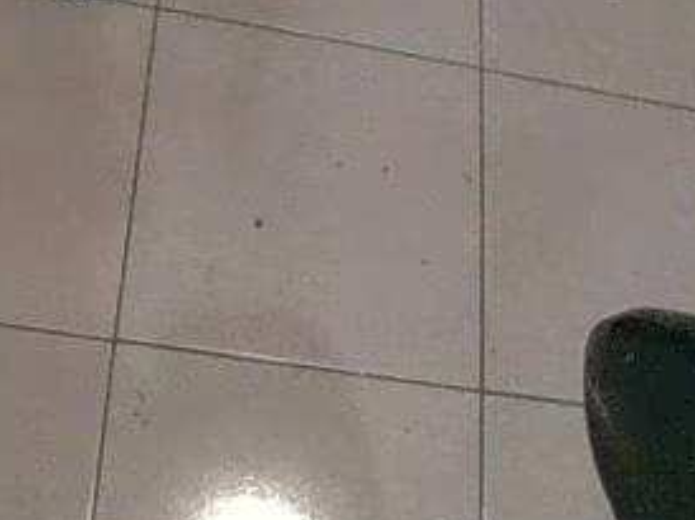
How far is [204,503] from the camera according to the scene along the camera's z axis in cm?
70.0

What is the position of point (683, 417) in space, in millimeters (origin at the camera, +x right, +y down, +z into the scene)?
(27, 13, 90)

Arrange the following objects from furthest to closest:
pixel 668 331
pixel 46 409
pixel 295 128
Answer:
pixel 295 128, pixel 46 409, pixel 668 331

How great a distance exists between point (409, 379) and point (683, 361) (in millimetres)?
686

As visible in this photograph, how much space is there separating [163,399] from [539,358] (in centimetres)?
28.6

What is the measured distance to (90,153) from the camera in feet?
2.46

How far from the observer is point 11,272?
2.311 ft

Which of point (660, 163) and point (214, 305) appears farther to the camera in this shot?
point (660, 163)

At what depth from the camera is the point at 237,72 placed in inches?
31.64

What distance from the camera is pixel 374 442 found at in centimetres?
75.0

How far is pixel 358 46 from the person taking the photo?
837mm

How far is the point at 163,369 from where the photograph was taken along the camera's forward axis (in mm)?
719

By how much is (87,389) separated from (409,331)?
24.2cm

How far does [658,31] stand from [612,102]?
8.2cm

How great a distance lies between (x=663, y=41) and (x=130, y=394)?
535mm

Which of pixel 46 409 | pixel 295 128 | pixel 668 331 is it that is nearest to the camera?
pixel 668 331

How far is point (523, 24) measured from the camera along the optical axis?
2.894 ft

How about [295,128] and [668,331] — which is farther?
[295,128]

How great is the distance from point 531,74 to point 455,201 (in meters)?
0.13

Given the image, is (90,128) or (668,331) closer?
(668,331)

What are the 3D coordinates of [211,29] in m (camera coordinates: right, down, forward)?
(-0.107, -0.181, 0.807)

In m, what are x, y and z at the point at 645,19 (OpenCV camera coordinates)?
(0.245, -0.201, 0.914)

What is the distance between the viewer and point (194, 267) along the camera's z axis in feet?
2.45
